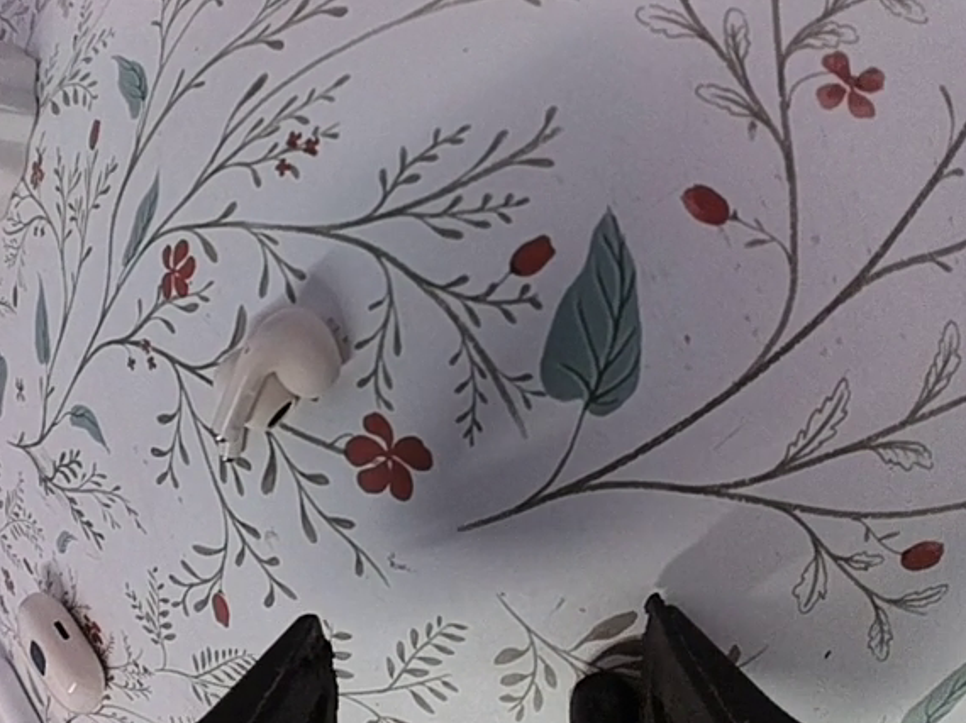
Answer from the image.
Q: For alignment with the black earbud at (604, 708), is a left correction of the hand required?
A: No.
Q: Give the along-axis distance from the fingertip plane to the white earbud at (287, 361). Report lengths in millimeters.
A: 32 millimeters.
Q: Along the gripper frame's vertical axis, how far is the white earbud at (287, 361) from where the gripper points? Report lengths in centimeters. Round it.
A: The gripper should go 4 centimeters up.
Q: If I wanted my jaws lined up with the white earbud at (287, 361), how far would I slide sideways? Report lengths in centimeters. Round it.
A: 4 centimeters to the left or so.
